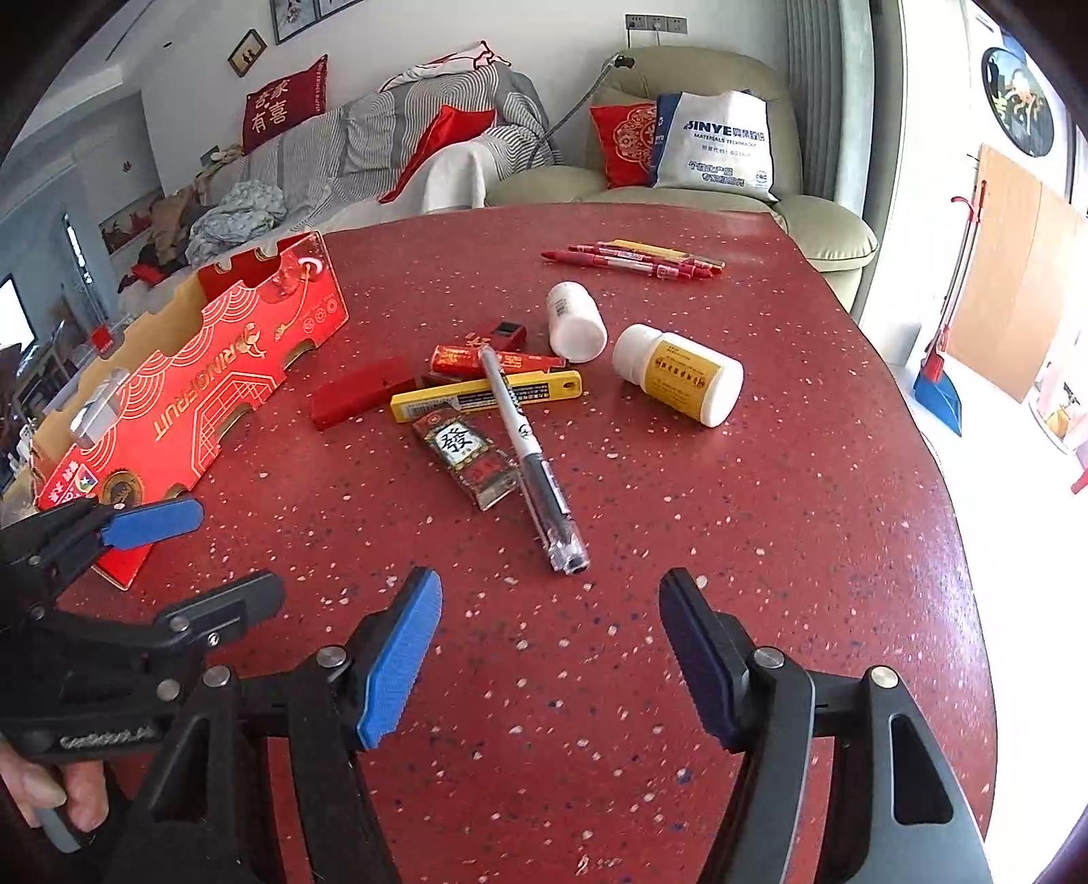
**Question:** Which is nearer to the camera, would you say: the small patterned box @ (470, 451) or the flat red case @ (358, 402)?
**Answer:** the small patterned box

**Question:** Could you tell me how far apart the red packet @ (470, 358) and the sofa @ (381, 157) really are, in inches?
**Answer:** 70.3 inches

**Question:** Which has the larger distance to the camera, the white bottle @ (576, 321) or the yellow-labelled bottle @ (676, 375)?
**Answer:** the white bottle

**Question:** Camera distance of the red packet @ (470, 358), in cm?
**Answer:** 22.3 centimeters

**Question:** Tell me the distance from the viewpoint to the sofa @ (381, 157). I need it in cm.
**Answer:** 131.9 centimeters

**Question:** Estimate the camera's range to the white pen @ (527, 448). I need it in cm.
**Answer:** 17.8 centimeters

